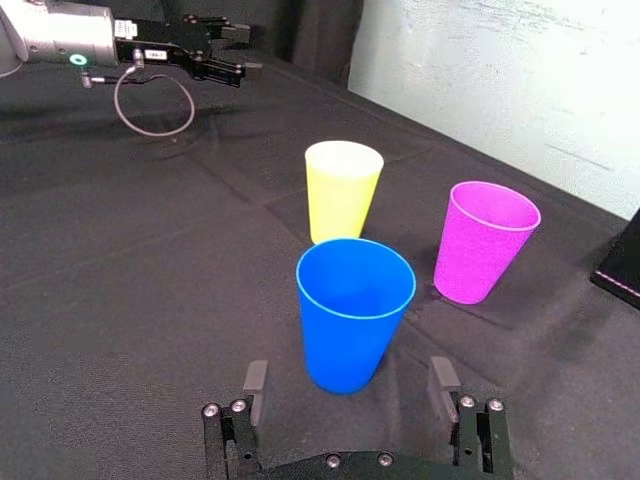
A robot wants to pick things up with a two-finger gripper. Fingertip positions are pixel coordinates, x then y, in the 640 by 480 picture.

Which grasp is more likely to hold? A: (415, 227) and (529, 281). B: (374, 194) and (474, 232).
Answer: A

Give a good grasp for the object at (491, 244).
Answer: [[428, 217], [540, 256]]

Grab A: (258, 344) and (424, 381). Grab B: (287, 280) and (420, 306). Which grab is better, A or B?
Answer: B

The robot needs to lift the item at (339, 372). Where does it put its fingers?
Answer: [[277, 295], [423, 324]]

